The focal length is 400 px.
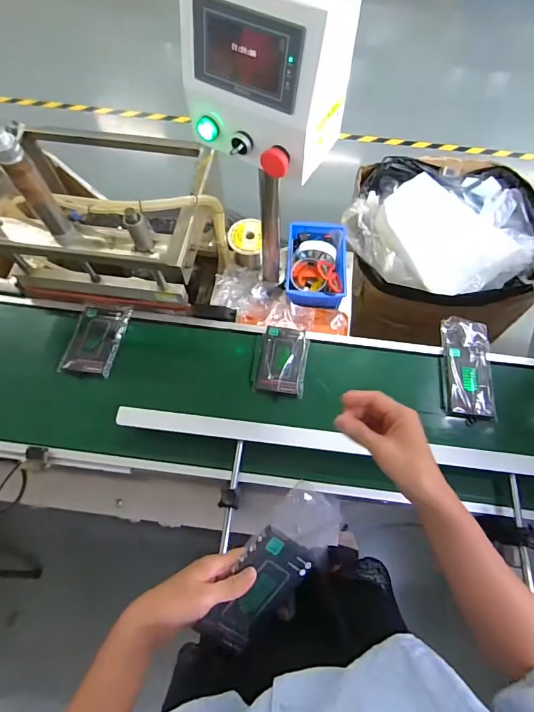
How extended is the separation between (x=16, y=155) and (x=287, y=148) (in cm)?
34.3

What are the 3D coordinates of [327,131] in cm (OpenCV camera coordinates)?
(8.2, -30.1, 51.7)

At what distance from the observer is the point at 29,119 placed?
6.468 feet

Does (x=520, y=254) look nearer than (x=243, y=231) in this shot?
No

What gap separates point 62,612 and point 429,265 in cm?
147.7

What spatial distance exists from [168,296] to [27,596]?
1.098 metres

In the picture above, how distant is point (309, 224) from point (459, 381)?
0.488m

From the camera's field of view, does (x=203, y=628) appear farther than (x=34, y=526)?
No

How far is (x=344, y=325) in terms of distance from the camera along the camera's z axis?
2.911 ft

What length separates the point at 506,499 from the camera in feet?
2.192

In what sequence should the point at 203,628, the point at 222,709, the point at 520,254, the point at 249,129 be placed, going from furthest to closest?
the point at 520,254, the point at 249,129, the point at 203,628, the point at 222,709

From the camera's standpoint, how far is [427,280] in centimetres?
110.1

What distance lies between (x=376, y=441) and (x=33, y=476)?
657 millimetres

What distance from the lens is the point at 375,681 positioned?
35.5cm

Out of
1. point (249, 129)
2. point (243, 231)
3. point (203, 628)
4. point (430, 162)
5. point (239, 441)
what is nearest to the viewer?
point (203, 628)

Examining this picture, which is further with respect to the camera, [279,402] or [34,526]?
[34,526]

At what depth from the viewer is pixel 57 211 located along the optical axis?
60.3 cm

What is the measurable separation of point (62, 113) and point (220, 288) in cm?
179.5

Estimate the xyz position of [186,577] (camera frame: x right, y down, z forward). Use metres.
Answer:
(-0.084, 0.233, 0.451)

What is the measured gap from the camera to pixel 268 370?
75.3cm

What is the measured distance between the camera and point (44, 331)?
808mm

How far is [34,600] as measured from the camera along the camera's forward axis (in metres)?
1.282

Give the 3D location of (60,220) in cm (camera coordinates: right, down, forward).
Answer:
(-31.2, -20.9, 61.4)
